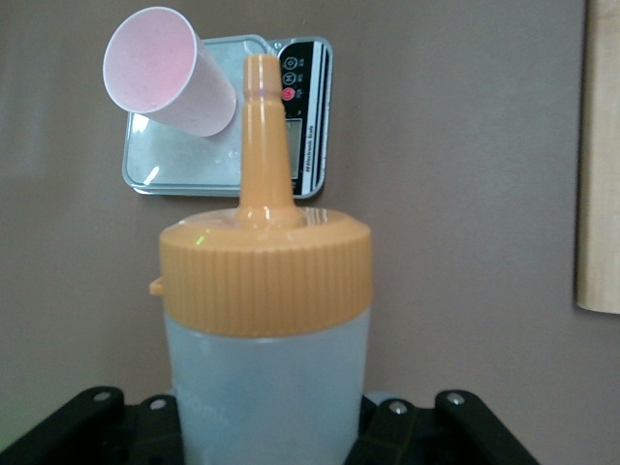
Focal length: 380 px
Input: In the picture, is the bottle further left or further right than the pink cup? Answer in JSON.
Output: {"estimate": "right"}
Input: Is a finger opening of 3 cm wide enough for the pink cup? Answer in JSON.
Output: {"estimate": false}
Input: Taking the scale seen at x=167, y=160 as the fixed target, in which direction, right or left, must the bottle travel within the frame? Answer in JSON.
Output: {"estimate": "left"}
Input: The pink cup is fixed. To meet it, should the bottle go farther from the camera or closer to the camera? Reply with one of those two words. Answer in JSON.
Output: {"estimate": "farther"}
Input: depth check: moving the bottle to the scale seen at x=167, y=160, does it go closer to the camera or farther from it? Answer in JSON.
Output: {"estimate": "farther"}
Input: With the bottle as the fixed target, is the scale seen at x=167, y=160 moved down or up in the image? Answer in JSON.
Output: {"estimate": "down"}
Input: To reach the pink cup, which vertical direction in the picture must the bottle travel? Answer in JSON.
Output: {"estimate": "up"}
